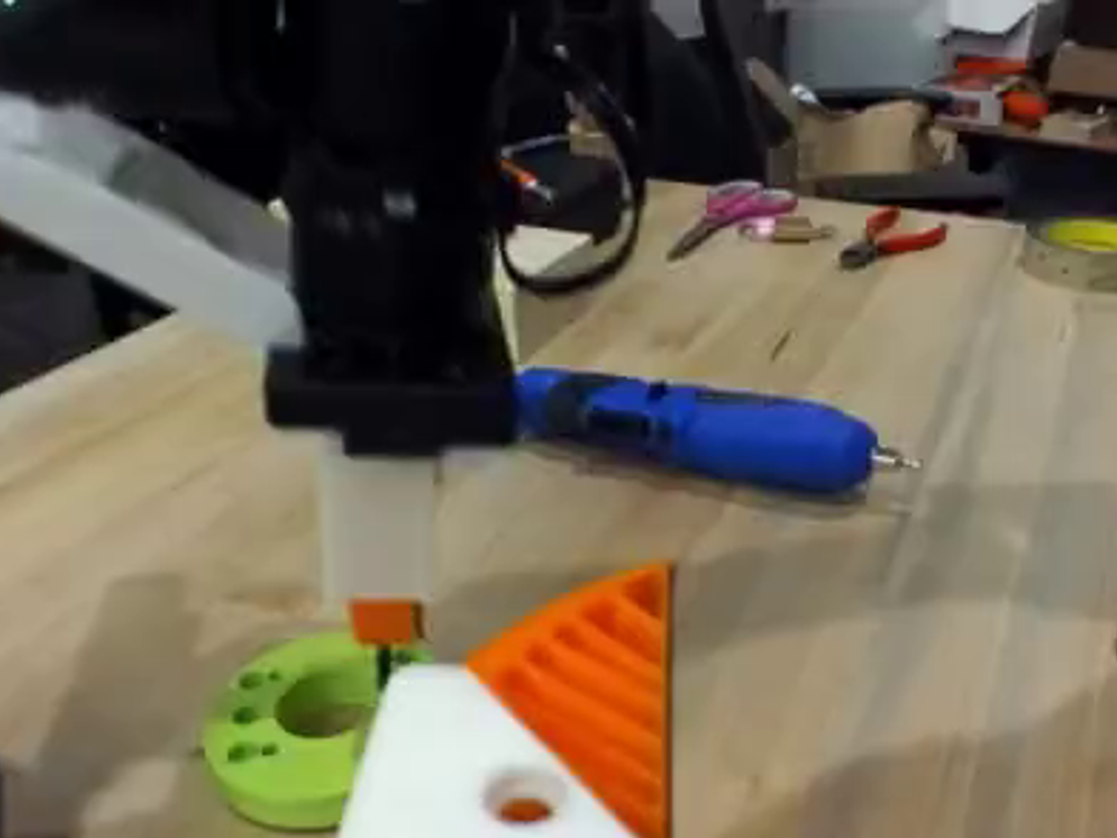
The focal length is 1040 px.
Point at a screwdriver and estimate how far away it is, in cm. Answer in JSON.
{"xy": [739, 437], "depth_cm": 52.1}
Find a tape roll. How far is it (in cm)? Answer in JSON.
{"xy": [1095, 255], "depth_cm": 75.7}
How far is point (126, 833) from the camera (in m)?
0.356
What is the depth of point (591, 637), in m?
0.174
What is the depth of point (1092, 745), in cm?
38.9
